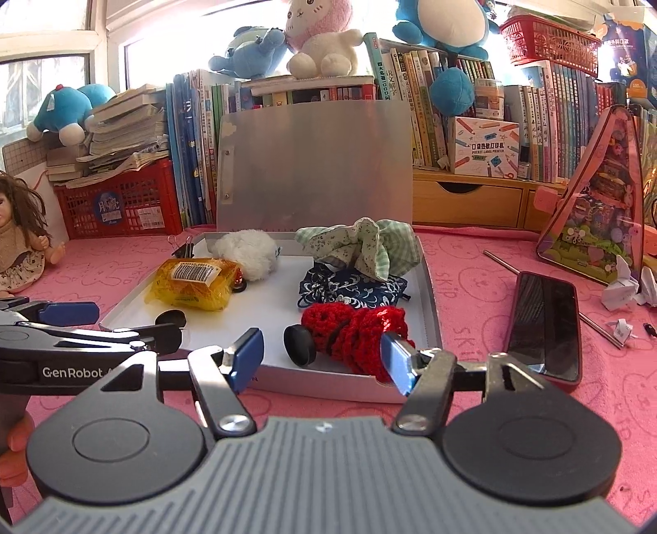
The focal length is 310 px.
Prompt: Which half of the photo would a careless crop have to discard to lose the phone at (x=544, y=336), left or right?
Response: right

Prompt: Suppose the phone at (x=544, y=336) and the white fluffy ball at (x=251, y=249) were shifted, keeping their distances from the camera, so it looked straight through both. Which would be at the back, the white fluffy ball at (x=251, y=249) or the phone at (x=544, y=336)?
Response: the white fluffy ball

